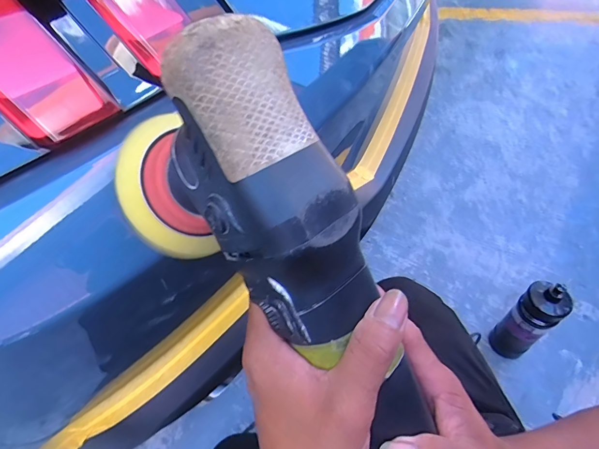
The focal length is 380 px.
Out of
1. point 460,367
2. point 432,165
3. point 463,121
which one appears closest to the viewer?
point 460,367

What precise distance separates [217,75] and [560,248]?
121.9 centimetres

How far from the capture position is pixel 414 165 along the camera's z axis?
1.369m

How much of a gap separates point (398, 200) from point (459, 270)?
308 mm

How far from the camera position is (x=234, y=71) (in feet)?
0.549

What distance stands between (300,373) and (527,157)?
55.91 inches

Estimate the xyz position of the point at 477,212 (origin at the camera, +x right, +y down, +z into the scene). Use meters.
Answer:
(0.562, -0.039, 1.202)

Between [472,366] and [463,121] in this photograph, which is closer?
[472,366]

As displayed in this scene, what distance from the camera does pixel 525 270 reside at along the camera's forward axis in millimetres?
1054

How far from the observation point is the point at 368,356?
0.588 feet

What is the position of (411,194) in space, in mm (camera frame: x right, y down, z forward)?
(375, -101, 1278)

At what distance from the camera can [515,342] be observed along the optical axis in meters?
0.841

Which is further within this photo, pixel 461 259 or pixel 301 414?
pixel 461 259

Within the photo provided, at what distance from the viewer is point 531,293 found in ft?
2.540

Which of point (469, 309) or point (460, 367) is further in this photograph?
point (469, 309)

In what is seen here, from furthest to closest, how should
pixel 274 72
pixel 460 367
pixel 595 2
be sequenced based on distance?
pixel 595 2, pixel 460 367, pixel 274 72

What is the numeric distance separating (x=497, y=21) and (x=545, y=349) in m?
1.643

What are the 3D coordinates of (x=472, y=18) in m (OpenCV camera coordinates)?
(0.851, -1.012, 1.877)

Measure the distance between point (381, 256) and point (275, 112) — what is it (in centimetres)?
97.4

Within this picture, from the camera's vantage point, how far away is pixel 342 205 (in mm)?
186

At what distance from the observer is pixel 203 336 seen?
0.415 m

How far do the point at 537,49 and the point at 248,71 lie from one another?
1907 millimetres

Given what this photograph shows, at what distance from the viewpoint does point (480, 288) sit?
3.381 feet
